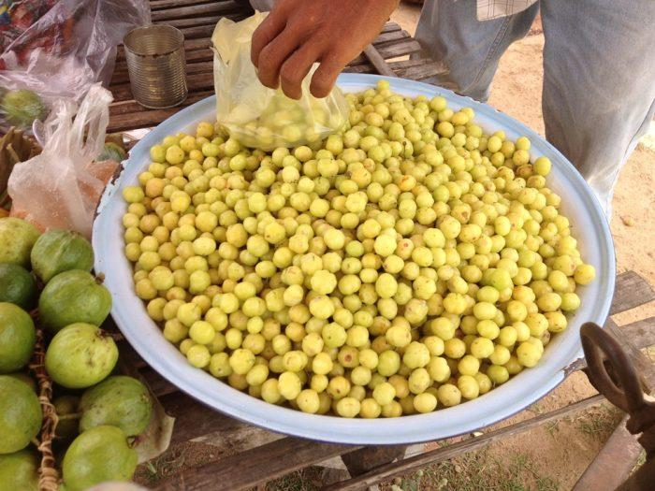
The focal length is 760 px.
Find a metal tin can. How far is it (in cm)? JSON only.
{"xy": [156, 65], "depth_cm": 91.7}
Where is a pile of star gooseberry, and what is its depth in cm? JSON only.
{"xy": [355, 257], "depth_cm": 71.8}
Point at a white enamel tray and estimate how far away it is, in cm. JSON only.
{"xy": [336, 426], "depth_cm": 63.8}
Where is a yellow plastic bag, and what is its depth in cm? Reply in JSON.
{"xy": [263, 102], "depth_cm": 79.7}
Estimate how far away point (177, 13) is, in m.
1.15
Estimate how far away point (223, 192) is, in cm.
77.3
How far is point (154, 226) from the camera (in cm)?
76.1
